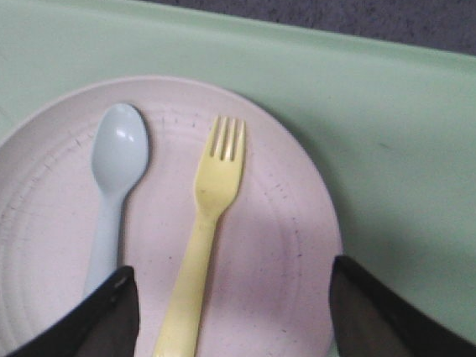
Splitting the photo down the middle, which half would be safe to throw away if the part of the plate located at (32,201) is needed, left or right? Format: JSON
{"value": "right"}
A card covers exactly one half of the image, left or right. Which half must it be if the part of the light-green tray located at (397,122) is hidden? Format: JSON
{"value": "right"}
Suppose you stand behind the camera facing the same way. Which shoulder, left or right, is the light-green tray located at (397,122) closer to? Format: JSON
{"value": "right"}
